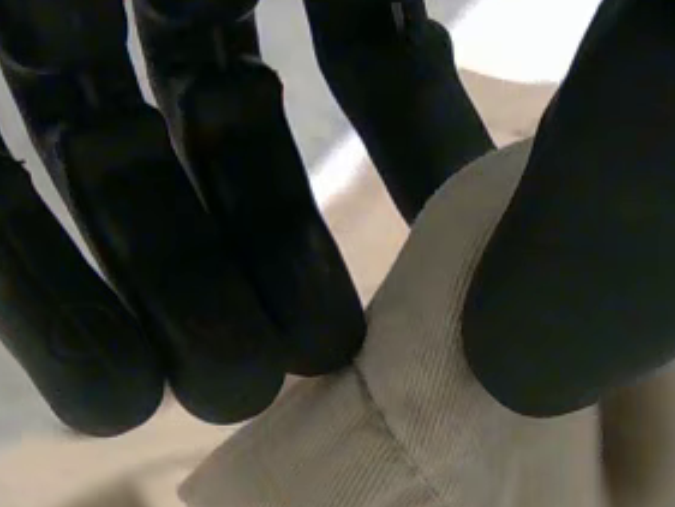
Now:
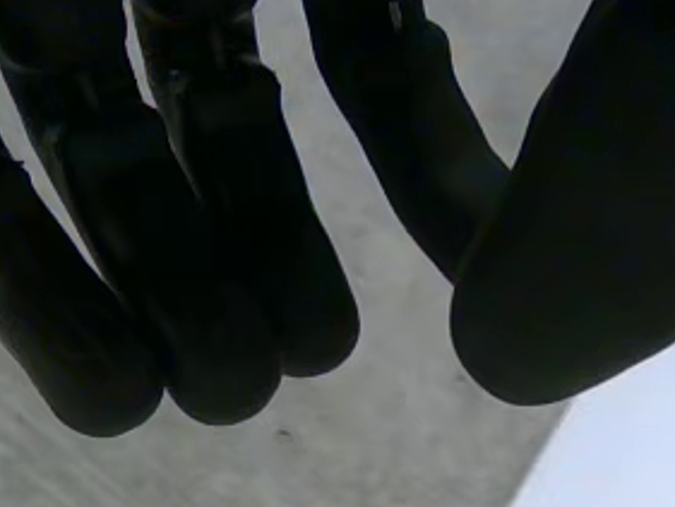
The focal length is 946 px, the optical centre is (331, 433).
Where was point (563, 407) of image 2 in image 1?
hidden
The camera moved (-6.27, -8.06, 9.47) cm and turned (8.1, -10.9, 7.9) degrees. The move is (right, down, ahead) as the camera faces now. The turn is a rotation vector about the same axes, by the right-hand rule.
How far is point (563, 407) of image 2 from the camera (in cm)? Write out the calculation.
Same point in image 1: hidden, so can't triangulate
Estimated depth ~ 67.0 cm
